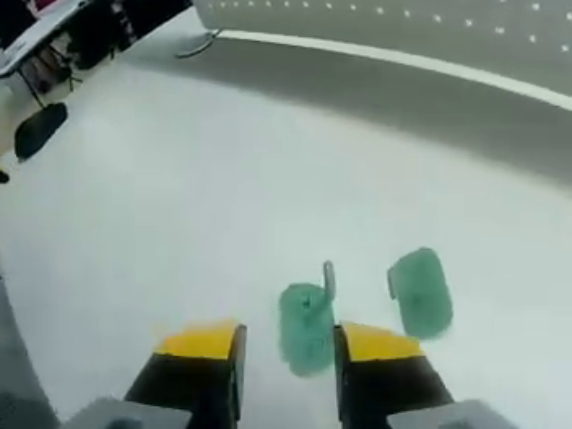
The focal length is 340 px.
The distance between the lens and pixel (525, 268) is 5.7 in.
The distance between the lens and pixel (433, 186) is 7.5 in.
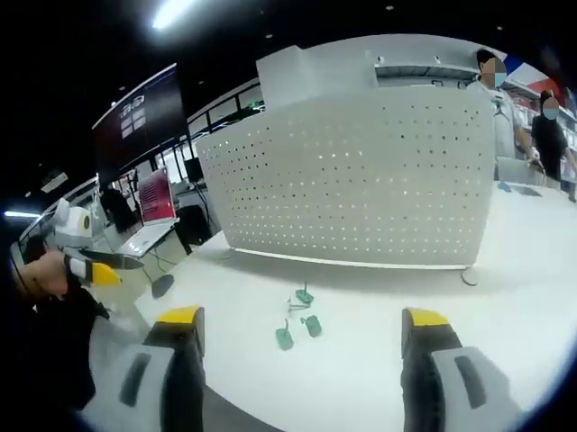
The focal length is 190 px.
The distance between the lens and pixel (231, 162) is 17.5 in.
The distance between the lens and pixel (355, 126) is 11.6 in.
